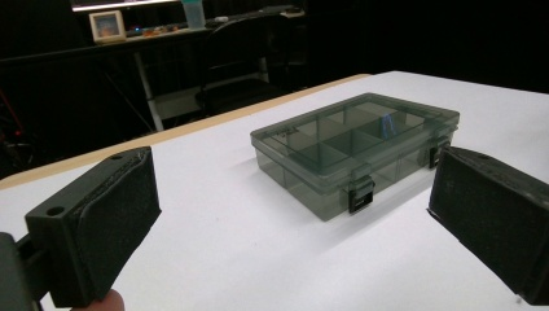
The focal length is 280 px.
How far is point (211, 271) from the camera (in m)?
0.220
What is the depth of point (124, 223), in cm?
7.4
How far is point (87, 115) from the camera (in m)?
1.481
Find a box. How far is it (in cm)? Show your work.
Pixel: (336, 152)
Edges: (276, 181), (458, 120)
Size in pixels = √((458 − 276)² + (181 − 120)²) = 192 px
Real size ≈ 20.9 cm
Depth = focal length × real size / size in pixels = 280 × 20.9 / 192 = 30.5 cm
